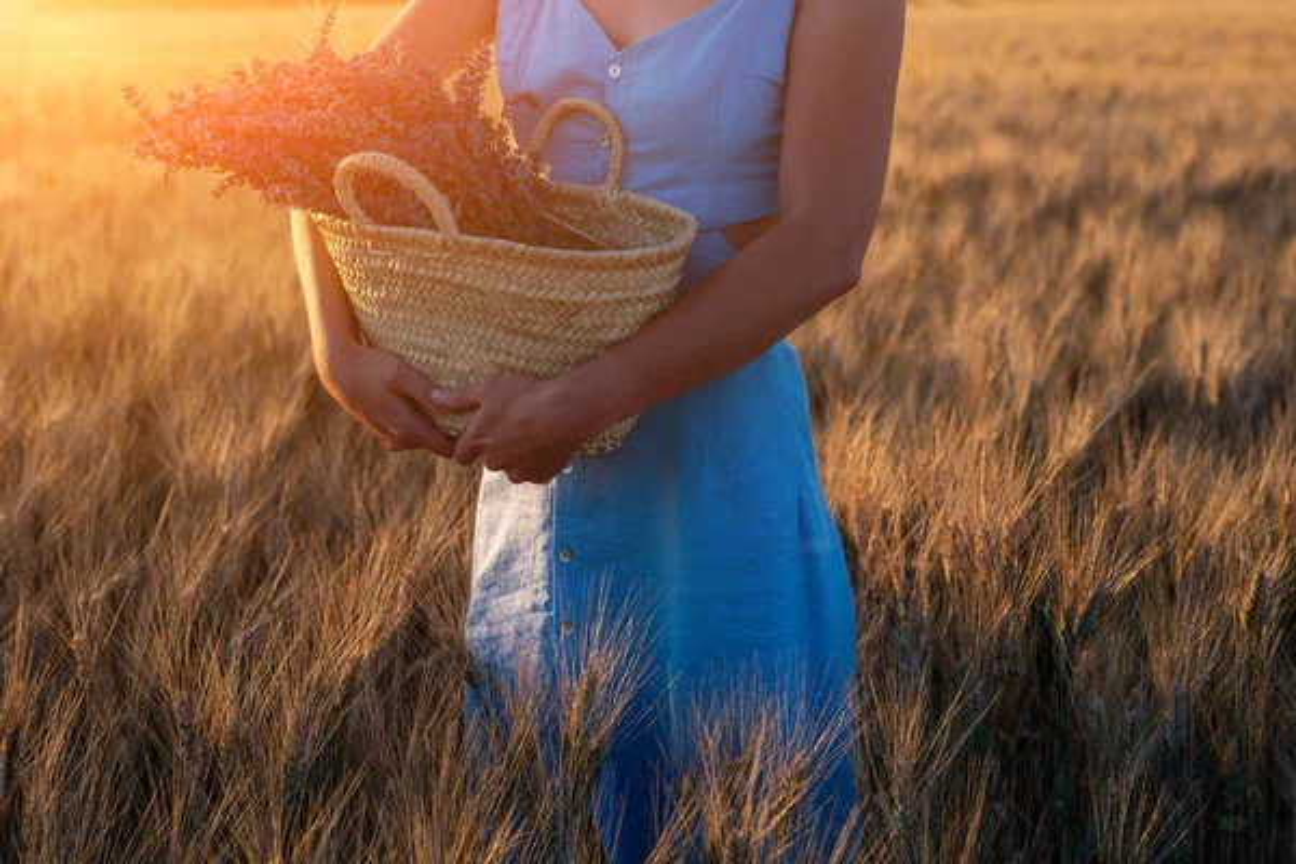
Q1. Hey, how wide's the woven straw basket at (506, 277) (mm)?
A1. approximately 303 millimetres

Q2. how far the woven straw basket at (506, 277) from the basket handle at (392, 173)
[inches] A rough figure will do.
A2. approximately 5 inches

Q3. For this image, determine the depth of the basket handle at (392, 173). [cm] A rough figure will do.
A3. approximately 169 centimetres

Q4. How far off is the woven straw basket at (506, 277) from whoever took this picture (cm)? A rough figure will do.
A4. approximately 174 centimetres

